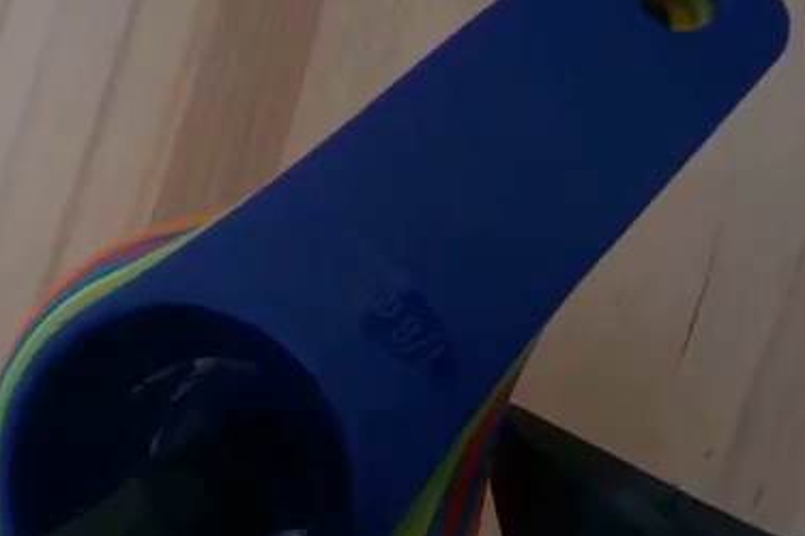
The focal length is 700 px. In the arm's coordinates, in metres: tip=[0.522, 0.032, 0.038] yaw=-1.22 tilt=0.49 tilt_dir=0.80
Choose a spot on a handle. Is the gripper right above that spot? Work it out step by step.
Handle: at (496, 335)
Where the gripper would land: (392, 442)
Offset right in the picture ≈ 0.017 m
Offset up in the picture ≈ 0.014 m
Picture right, in the arm's axes = (cos(yaw), sin(yaw)) = (cos(-1.22), sin(-1.22)) = (0.344, -0.939)
Picture up, in the arm's axes = (-sin(yaw), cos(yaw)) = (0.939, 0.344)
Move = offset right × picture right + offset up × picture up = 0.017 × (0.344, -0.939) + 0.014 × (0.939, 0.344) = (0.019, -0.011) m
Target = tip + move = (0.522, 0.032) + (0.019, -0.011) = (0.541, 0.021) m
Length of the move = √(0.019² + (-0.011)²) = 0.022 m
Lined up (within 0.02 m)? 0.022 ≥ 0.02, so no
